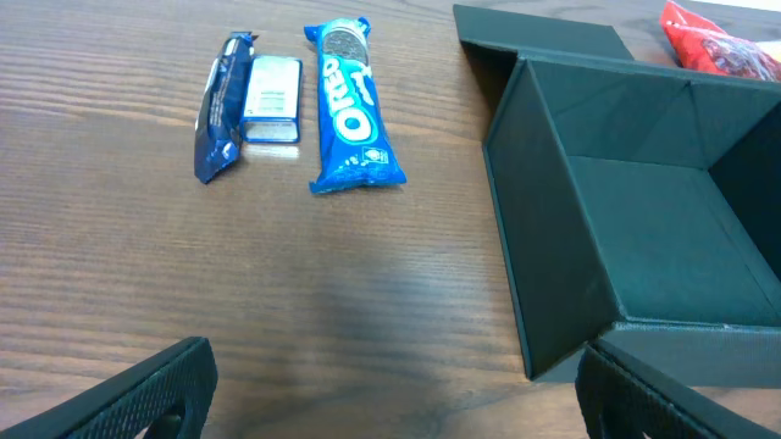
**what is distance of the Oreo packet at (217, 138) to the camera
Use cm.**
24.5 centimeters

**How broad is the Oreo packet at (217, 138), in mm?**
24 millimeters

